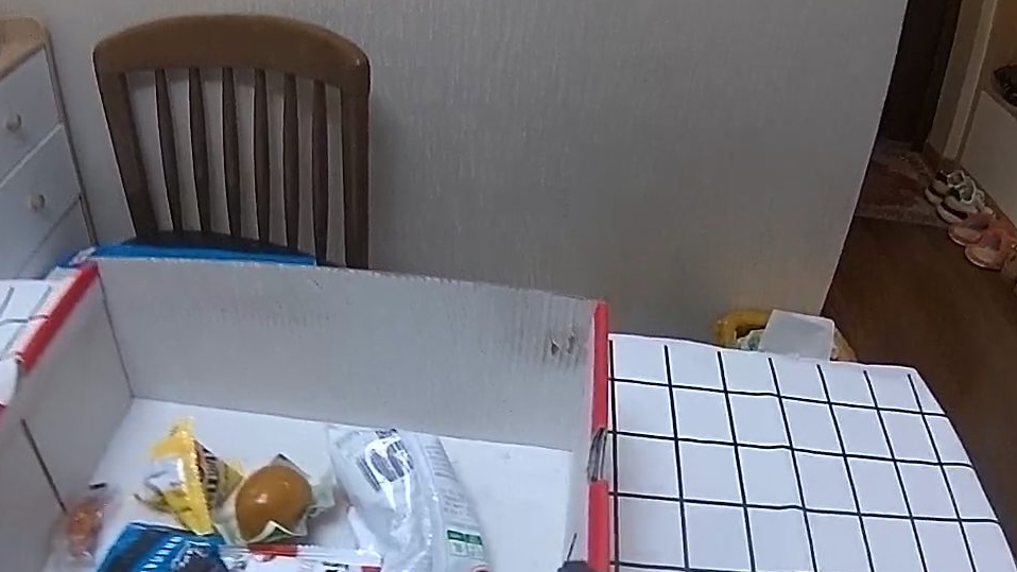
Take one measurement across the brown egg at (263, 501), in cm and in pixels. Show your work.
Real span ≈ 4.0 cm
Edges: (235, 510), (310, 487)
Span in pixels = √((310 − 235)² + (510 − 487)²) = 78 px
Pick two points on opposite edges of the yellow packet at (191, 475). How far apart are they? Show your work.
Real span ≈ 4.6 cm
Edges: (151, 451), (226, 497)
Span in pixels = √((226 − 151)² + (497 − 451)²) = 88 px
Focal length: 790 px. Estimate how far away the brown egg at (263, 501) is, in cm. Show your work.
Depth = focal length × real span ÷ span in pixels = 790 × 4.0 ÷ 78 = 40.5 cm
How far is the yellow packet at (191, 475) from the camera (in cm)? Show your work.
Depth = focal length × real span ÷ span in pixels = 790 × 4.6 ÷ 88 = 41.3 cm
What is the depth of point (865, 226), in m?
2.094
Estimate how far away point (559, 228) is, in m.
1.213
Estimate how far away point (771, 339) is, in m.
1.170
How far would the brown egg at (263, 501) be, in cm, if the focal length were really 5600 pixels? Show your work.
Depth = focal length × real span ÷ span in pixels = 5600 × 4.0 ÷ 78 = 287.2 cm
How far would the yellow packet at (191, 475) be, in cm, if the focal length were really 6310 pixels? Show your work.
Depth = focal length × real span ÷ span in pixels = 6310 × 4.6 ÷ 88 = 329.8 cm
